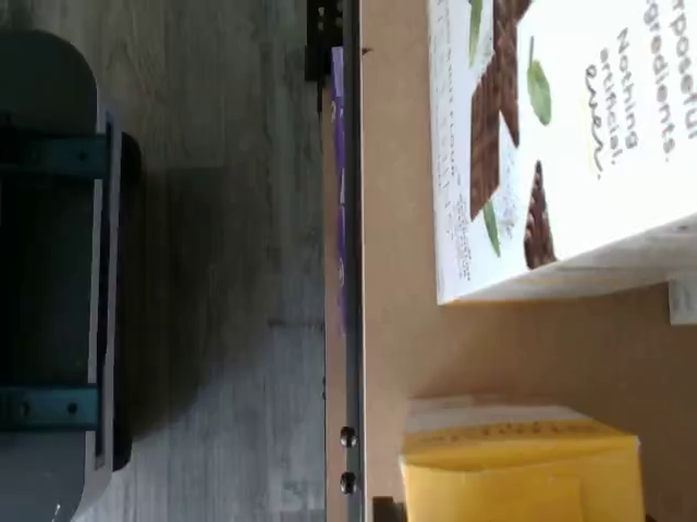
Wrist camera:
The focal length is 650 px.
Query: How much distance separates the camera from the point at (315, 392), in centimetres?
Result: I'd estimate 96.7 cm.
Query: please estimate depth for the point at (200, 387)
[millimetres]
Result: Somewhere near 958 mm.
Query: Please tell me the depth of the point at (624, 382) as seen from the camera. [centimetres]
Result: Estimated at 26.1 cm.
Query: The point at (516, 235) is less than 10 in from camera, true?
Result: yes
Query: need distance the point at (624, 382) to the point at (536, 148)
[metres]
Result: Somewhere around 0.156 m.
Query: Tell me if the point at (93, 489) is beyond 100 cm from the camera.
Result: no
